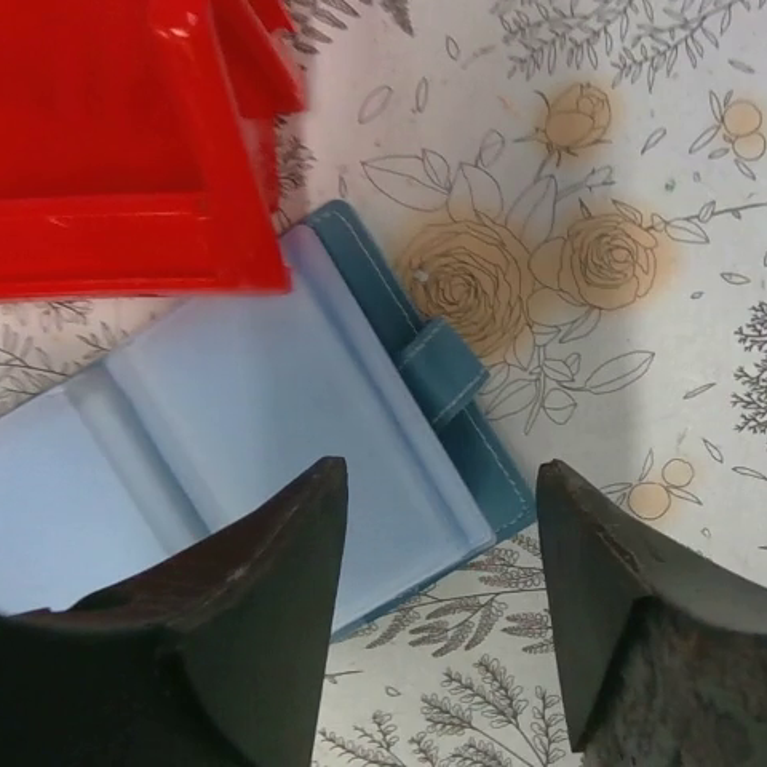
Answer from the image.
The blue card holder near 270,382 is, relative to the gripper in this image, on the left.
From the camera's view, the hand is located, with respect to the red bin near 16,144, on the right.
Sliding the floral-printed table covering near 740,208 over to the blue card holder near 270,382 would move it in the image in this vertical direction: down.
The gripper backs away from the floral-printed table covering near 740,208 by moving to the left.
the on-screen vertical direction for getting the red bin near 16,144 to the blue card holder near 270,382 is down
